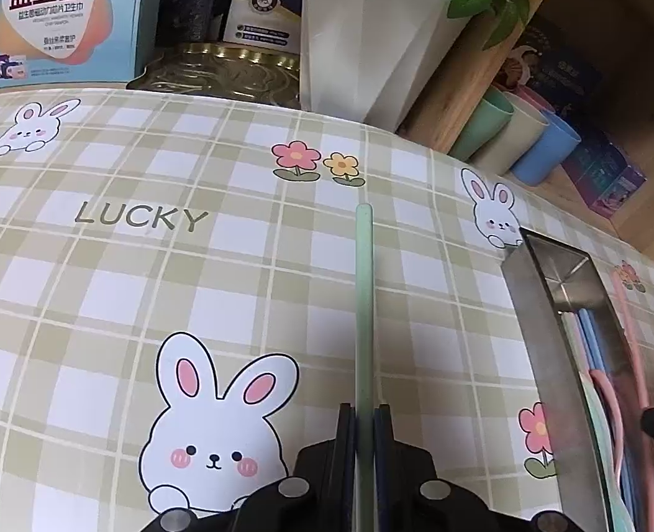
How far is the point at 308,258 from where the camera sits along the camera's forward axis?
0.246m

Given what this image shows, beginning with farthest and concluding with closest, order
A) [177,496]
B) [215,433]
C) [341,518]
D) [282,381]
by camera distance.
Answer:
[282,381], [215,433], [177,496], [341,518]

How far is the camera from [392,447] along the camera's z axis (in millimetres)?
91

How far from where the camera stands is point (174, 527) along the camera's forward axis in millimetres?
60

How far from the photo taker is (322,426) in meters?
0.179

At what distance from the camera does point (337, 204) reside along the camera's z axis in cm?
29.0

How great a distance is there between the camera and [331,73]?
342 mm

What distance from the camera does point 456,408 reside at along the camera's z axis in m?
0.205

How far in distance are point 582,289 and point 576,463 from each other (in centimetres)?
17.7

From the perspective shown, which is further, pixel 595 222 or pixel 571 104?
pixel 571 104

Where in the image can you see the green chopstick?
(364, 300)

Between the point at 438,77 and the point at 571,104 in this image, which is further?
the point at 571,104

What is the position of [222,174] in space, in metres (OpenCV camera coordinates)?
(-0.079, -0.070, 0.276)

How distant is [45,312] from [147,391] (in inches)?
3.16

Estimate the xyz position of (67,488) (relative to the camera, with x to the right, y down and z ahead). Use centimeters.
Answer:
(-12.2, 9.4, 12.2)

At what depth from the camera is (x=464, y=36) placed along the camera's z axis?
1.064ft

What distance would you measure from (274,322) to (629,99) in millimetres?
761
